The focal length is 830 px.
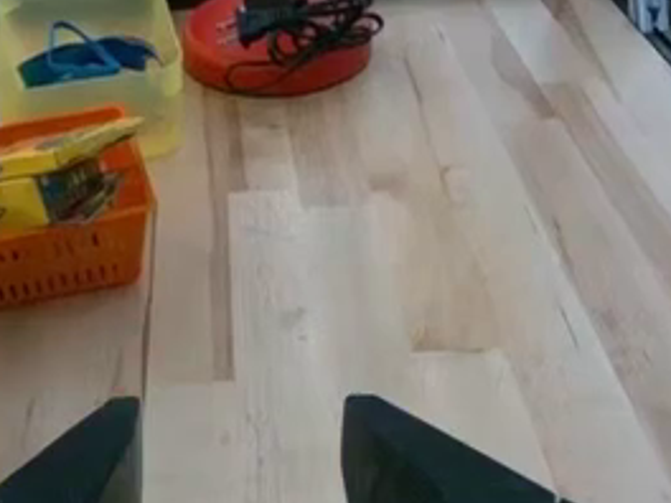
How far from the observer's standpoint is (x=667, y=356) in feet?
1.40

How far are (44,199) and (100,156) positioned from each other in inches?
1.95

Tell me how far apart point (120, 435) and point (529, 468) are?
312mm

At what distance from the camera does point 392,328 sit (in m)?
0.43

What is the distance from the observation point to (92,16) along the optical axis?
644 mm

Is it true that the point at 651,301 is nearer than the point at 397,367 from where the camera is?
No

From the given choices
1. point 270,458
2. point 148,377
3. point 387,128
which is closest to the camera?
point 270,458

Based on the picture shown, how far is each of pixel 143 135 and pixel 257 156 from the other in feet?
0.25

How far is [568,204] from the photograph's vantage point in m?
0.52

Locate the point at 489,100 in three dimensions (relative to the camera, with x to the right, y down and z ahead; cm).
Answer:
(10.3, -10.5, 61.0)

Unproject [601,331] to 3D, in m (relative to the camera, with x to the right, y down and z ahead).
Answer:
(0.127, 0.040, 0.438)

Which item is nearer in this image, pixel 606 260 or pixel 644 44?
pixel 606 260

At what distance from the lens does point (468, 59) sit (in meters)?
0.66

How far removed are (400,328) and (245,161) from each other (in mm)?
177

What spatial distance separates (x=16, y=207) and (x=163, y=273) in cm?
9.3

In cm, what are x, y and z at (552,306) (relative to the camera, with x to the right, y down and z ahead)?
(10.8, 2.9, 45.1)

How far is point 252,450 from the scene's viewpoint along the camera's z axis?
14.51 inches

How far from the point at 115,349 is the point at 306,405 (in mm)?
103

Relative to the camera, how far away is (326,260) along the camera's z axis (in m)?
0.47

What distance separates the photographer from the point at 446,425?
1.271 feet

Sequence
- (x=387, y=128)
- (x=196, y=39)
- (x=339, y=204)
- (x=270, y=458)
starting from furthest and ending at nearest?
(x=196, y=39), (x=387, y=128), (x=339, y=204), (x=270, y=458)

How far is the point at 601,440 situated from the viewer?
38.5cm
